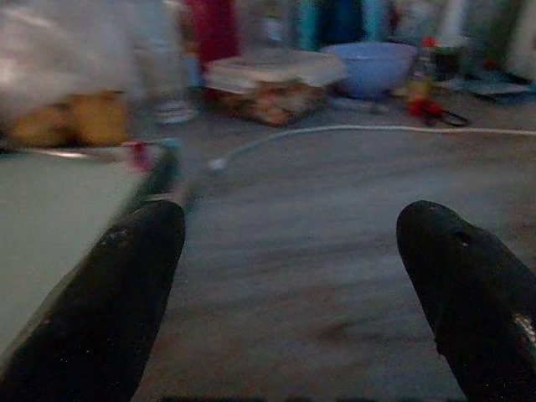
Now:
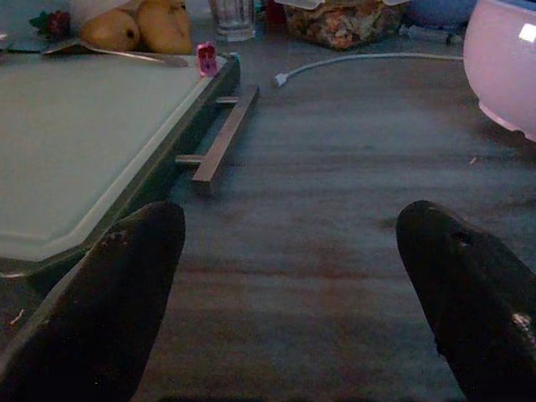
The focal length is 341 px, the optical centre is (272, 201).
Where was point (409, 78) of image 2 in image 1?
[343, 152]
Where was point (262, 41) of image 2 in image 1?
[200, 120]
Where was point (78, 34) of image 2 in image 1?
[3, 133]
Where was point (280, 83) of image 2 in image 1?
[216, 169]
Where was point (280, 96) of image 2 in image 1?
[217, 184]
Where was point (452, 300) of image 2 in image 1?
on the gripper
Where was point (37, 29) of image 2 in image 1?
out of view
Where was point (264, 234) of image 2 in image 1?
[201, 367]
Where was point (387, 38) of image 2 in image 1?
[319, 111]
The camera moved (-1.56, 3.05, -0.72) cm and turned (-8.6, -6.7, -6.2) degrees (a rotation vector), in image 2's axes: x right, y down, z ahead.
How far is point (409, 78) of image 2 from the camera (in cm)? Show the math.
In image 1: (343, 152)
Lens distortion: small
Without the rotation = (343, 152) rotated by (8.6, 6.7, 6.2) degrees = (397, 107)
Disparity in y = 107 - 78 = 29 px
Pixels from centre = 107 - 201 = -94 px
Depth = (focal length × move down - pixels from centre × move ahead) / disparity = (341 × 3.05 - (-94) × (-0.72)) / 29 = (1040.05 - 67.68) / 29 = 972.37 / 29 = 33.5 cm
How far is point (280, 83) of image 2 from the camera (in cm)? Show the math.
In image 1: (216, 169)
Lens distortion: small
Without the rotation = (216, 169) rotated by (8.6, 6.7, 6.2) degrees = (262, 113)
Disparity in y = 113 - 83 = 30 px
Pixels from centre = 113 - 201 = -88 px
Depth = (focal length × move down - pixels from centre × move ahead) / disparity = (341 × 3.05 - (-88) × (-0.72)) / 30 = (1040.05 - 63.36) / 30 = 976.69 / 30 = 32.6 cm
